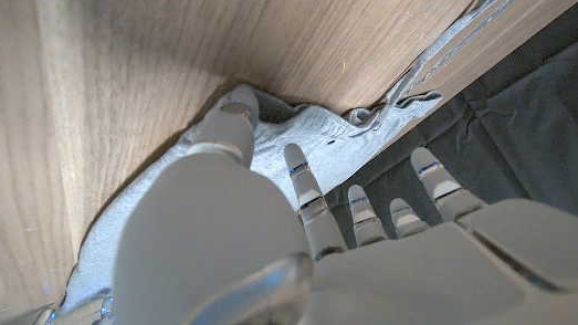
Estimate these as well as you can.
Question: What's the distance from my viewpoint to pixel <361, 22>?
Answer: 17 centimeters.

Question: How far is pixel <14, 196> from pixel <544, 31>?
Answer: 69 centimeters.

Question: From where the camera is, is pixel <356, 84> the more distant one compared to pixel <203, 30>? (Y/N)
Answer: Y.

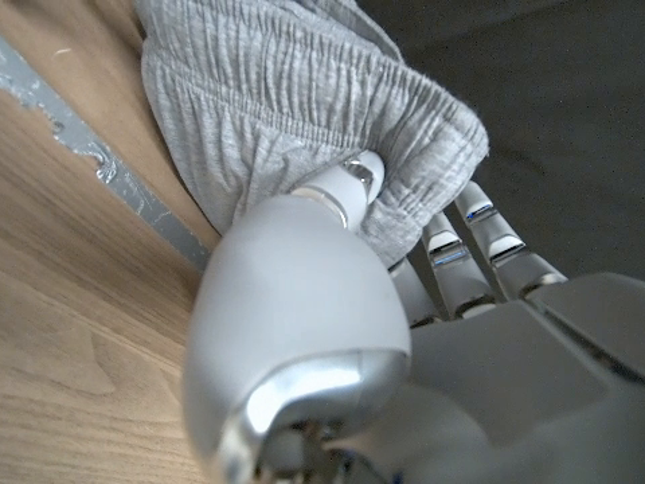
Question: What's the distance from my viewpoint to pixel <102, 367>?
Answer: 19 centimeters.

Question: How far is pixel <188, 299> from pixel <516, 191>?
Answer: 41 centimeters.

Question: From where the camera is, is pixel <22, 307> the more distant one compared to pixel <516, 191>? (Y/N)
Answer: N.

